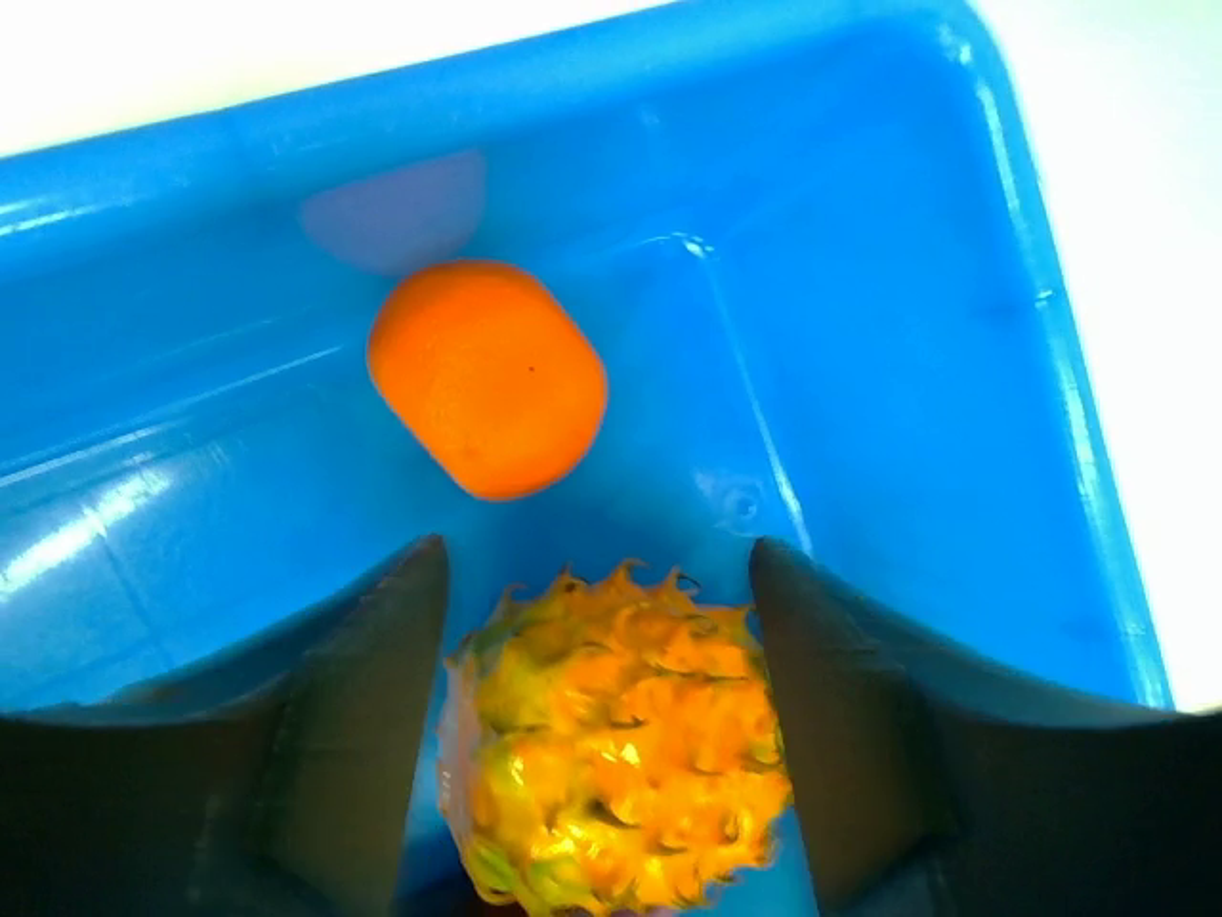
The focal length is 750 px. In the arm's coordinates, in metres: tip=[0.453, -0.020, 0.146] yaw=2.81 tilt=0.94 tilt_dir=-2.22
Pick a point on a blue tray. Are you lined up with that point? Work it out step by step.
Blue tray: at (774, 199)
Going straight down, the gripper lands at: (461, 519)
Offset right in the picture ≈ 0.094 m
Offset up in the picture ≈ 0.113 m
Picture right, in the arm's axes = (cos(yaw), sin(yaw)) = (cos(2.81), sin(2.81)) = (-0.946, 0.326)
Picture up, in the arm's axes = (-sin(yaw), cos(yaw)) = (-0.326, -0.946)
Move = offset right × picture right + offset up × picture up = 0.094 × (-0.946, 0.326) + 0.113 × (-0.326, -0.946) = (-0.126, -0.076) m
Goal = tip + move = (0.453, -0.020) + (-0.126, -0.076) = (0.327, -0.096) m
Distance to move = √((-0.126)² + (-0.076)²) = 0.147 m
Lined up (within 0.02 m)? 0.147 ≥ 0.02, so no
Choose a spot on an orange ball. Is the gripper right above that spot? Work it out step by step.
Orange ball: at (482, 363)
Going straight down, the gripper lands at: (461, 519)
Offset right in the picture ≈ -0.009 m, after correcting for the viewing angle (in raw pixels, the point is right of the landing spot)
Offset up in the picture ≈ 0.048 m
Picture right, in the arm's axes = (cos(yaw), sin(yaw)) = (cos(2.81), sin(2.81)) = (-0.946, 0.326)
Picture up, in the arm's axes = (-sin(yaw), cos(yaw)) = (-0.326, -0.946)
Move = offset right × picture right + offset up × picture up = -0.009 × (-0.946, 0.326) + 0.048 × (-0.326, -0.946) = (-0.007, -0.048) m
Goal = tip + move = (0.453, -0.020) + (-0.007, -0.048) = (0.446, -0.068) m
Distance to move = √((-0.007)² + (-0.048)²) = 0.049 m
Lined up (within 0.02 m)? 0.049 ≥ 0.02, so no
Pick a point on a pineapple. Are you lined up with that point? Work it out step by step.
Pineapple: at (613, 765)
Going straight down, the gripper lands at: (461, 519)
Offset right in the picture ≈ 0.018 m
Offset up in the picture ≈ -0.056 m
Picture right, in the arm's axes = (cos(yaw), sin(yaw)) = (cos(2.81), sin(2.81)) = (-0.946, 0.326)
Picture up, in the arm's axes = (-sin(yaw), cos(yaw)) = (-0.326, -0.946)
Move = offset right × picture right + offset up × picture up = 0.018 × (-0.946, 0.326) + (-0.056) × (-0.326, -0.946) = (0.001, 0.059) m
Goal = tip + move = (0.453, -0.020) + (0.001, 0.059) = (0.454, 0.039) m
Distance to move = √(0.001² + 0.059²) = 0.059 m
Lined up (within 0.02 m)? 0.059 ≥ 0.02, so no
